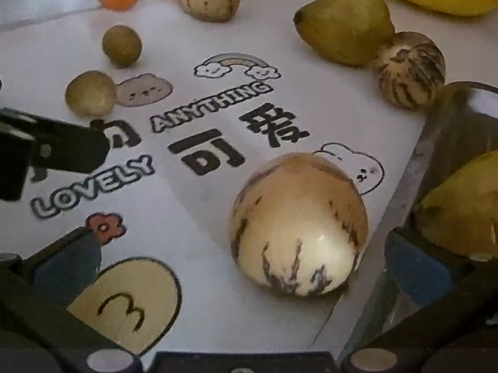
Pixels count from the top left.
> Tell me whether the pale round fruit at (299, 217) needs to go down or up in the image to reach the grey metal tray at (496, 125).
Up.
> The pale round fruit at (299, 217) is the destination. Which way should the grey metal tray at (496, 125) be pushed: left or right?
Left.
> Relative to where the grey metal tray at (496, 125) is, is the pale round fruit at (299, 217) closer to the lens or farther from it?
Closer.
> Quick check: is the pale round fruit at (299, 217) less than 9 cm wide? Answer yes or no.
Yes.
